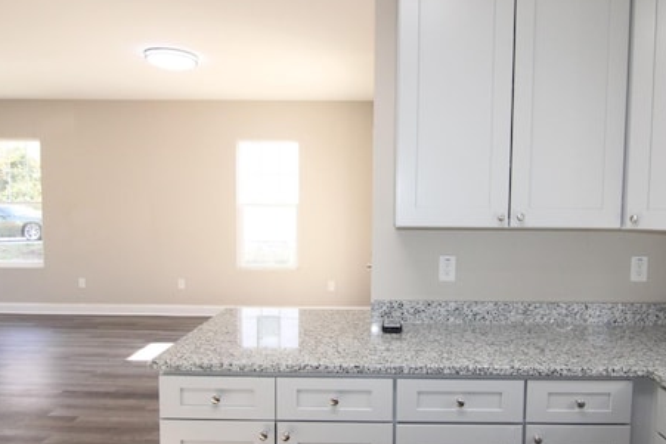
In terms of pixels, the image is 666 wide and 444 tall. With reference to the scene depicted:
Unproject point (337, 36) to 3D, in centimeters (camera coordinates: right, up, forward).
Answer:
(5, 149, 365)

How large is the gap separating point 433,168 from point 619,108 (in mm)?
731

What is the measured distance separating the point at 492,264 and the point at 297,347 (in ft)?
3.23

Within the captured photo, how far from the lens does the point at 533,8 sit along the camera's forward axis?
64.3 inches

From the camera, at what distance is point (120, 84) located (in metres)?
5.30

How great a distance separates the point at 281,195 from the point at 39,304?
3494 mm

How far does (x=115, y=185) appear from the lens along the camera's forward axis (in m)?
5.96

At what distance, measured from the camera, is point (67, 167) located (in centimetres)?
603

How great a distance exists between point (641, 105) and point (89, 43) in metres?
4.15

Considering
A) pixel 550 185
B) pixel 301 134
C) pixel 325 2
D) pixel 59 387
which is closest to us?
pixel 550 185

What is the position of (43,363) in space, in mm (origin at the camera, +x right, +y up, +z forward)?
(-2603, -1298, 4173)

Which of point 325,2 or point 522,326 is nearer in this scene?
point 522,326

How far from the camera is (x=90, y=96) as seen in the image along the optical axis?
587 cm

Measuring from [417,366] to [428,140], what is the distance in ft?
2.74

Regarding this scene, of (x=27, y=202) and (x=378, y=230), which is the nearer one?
(x=378, y=230)

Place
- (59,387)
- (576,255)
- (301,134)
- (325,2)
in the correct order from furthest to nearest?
(301,134) > (59,387) > (325,2) > (576,255)

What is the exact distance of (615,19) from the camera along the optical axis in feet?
5.26

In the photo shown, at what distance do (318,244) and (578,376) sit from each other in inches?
175

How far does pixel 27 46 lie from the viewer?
415 cm

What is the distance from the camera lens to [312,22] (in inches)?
134

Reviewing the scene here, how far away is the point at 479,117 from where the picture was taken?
1.66 m

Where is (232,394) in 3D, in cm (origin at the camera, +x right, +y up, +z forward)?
(-33, -58, 148)

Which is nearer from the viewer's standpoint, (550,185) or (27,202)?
(550,185)
